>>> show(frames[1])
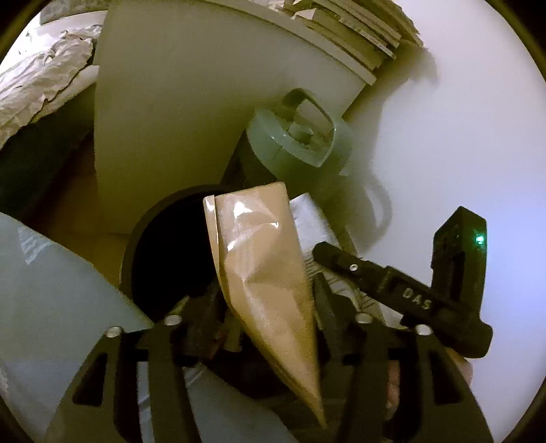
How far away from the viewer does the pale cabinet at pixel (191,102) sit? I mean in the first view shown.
about 34.4 cm
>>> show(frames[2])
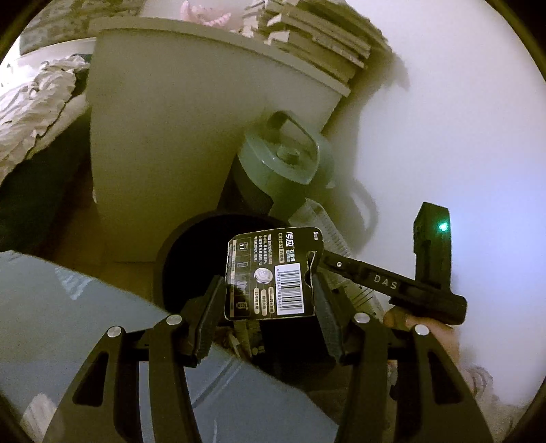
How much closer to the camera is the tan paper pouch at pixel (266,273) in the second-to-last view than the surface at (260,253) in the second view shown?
3.5 cm
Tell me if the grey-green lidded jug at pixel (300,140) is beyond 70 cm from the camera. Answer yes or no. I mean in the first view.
no
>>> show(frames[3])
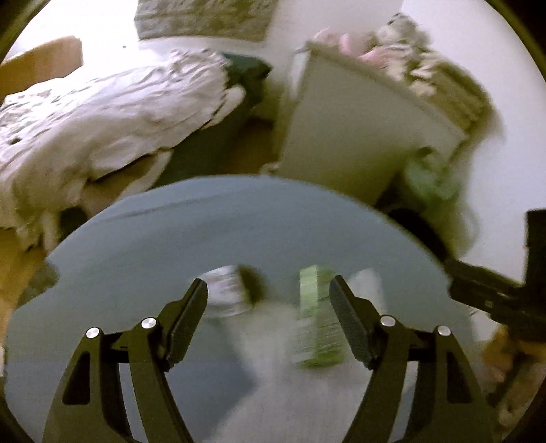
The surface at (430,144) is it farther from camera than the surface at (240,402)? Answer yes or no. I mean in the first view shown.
yes
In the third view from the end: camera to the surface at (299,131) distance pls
about 29.2 cm
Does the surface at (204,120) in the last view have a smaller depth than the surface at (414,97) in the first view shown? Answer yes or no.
no
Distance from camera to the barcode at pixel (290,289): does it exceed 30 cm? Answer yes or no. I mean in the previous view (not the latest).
no
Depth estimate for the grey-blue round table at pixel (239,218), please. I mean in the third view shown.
about 20.1 cm
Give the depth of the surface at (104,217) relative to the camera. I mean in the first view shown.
about 54.0 cm
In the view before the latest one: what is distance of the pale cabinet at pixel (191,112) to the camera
about 36.3 cm
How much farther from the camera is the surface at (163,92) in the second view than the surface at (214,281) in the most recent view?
16.4 cm
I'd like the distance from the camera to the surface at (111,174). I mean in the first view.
about 42.3 cm
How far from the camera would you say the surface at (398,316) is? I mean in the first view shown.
about 30.9 cm
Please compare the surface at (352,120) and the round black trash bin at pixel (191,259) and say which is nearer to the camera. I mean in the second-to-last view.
the round black trash bin at pixel (191,259)
